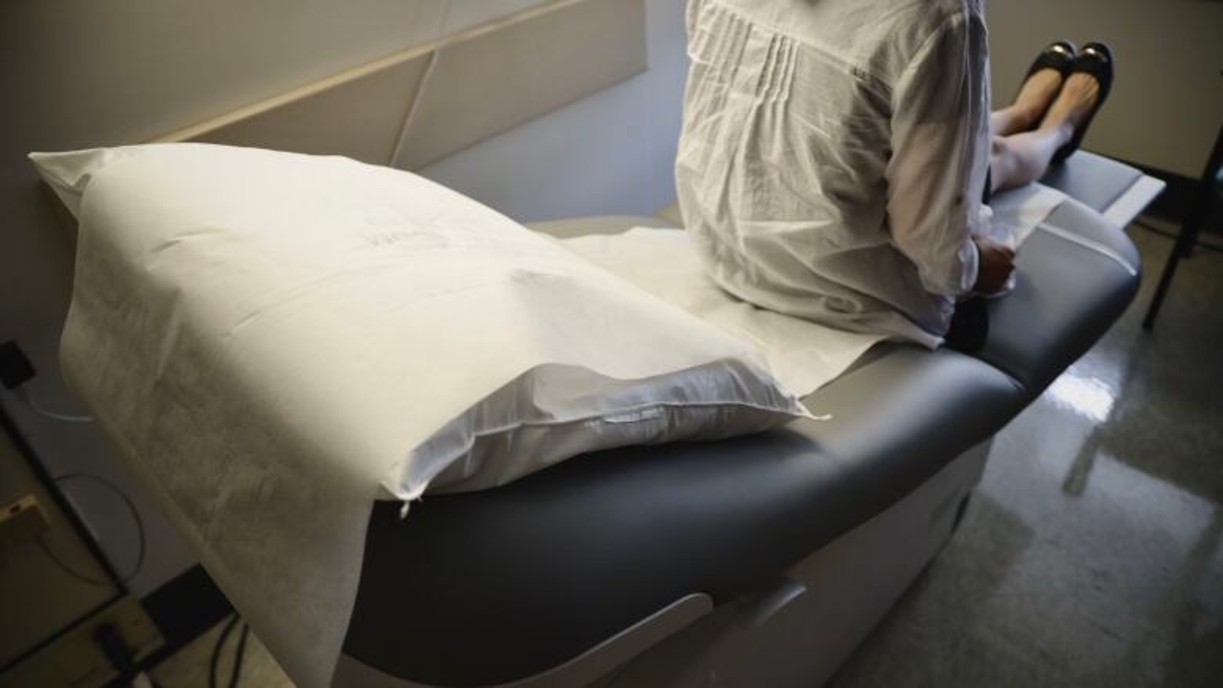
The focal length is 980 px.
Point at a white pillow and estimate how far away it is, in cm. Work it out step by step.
Location: (362, 333)
Opposite edges: (80, 276), (802, 408)
Size in the image = √((802 - 80)² + (408 - 276)²) = 734 px
True size ≈ 61.0 cm
Distance = focal length × true size / size in the image = 980 × 61.0 / 734 = 81.4 cm
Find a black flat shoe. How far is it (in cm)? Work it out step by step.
Location: (1104, 76)
Opposite edges: (1060, 163), (1104, 44)
Size in the image = √((1104 - 1060)² + (163 - 44)²) = 127 px
True size ≈ 21.1 cm
Distance = focal length × true size / size in the image = 980 × 21.1 / 127 = 162.8 cm
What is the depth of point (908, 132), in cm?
99.2
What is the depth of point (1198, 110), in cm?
208.0
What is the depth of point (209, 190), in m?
0.878
